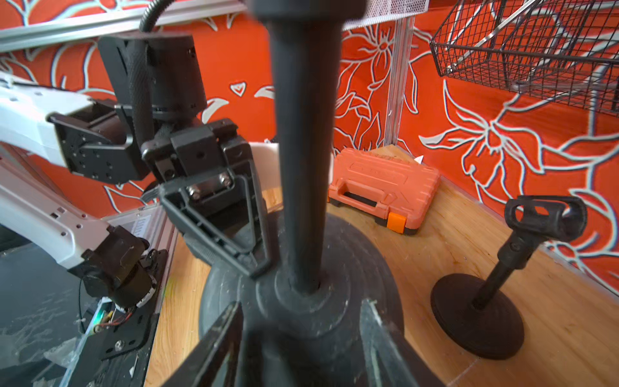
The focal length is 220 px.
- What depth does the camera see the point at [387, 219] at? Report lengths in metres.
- Approximately 0.465 metres.
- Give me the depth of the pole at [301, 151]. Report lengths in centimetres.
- Its depth is about 5.6 centimetres.
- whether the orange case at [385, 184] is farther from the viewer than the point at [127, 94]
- yes
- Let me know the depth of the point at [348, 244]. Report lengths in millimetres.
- Its depth is about 132 millimetres.
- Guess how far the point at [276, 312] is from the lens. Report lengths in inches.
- Around 4.1 inches.
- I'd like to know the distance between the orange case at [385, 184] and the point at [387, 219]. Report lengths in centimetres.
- Looks like 8.7 centimetres.
